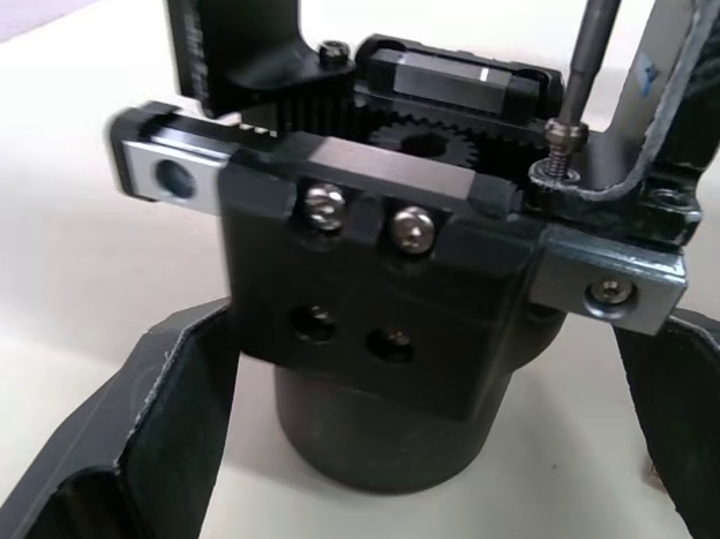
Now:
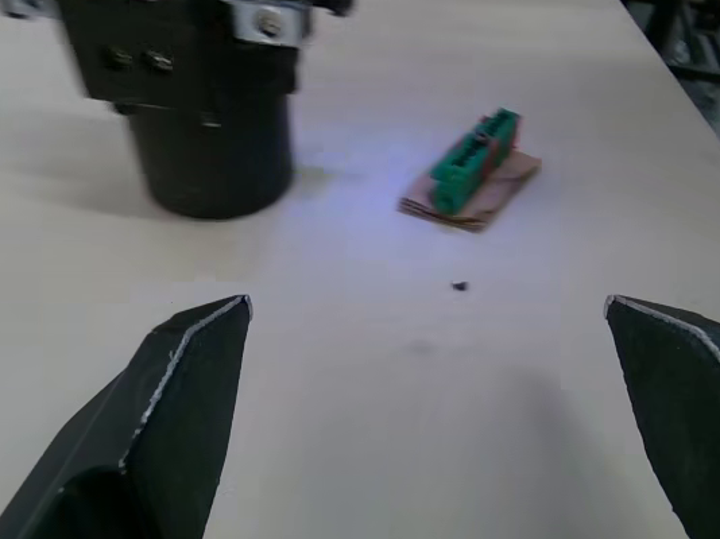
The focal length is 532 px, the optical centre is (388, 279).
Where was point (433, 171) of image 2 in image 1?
out of view
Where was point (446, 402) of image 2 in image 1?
out of view
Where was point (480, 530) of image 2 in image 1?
out of view
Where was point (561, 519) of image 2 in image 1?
out of view
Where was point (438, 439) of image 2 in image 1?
out of view
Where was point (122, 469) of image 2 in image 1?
on the gripper
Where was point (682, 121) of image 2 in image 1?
out of view
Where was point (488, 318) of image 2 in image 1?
out of view
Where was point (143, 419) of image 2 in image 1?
on the gripper
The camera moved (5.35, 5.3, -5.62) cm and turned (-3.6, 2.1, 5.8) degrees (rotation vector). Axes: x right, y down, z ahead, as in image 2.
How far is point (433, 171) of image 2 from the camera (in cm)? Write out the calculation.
Same point in image 1: out of view, so can't triangulate
Depth ≈ 16.4 cm
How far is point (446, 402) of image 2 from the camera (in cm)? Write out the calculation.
Same point in image 1: out of view, so can't triangulate
Depth ≈ 11.1 cm
